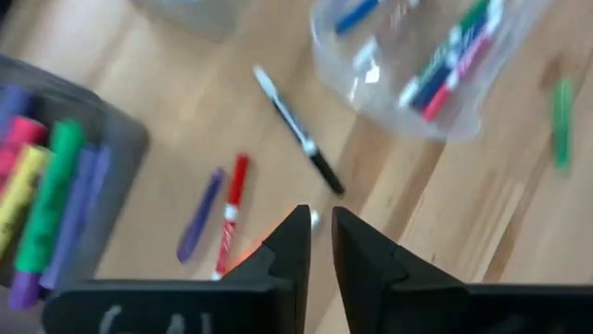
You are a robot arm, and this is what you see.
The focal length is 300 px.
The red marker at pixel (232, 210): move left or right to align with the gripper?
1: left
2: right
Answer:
2
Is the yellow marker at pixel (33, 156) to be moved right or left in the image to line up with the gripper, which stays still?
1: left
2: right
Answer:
2
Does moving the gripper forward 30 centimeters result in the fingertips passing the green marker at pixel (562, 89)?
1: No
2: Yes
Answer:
2
